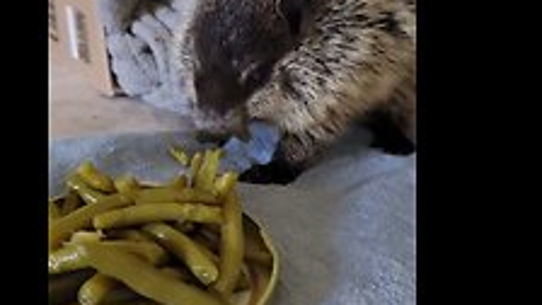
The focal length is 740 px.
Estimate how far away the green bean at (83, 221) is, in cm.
32.6
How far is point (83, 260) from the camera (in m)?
0.291
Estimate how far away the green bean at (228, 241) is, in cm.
32.2
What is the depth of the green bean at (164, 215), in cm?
32.8
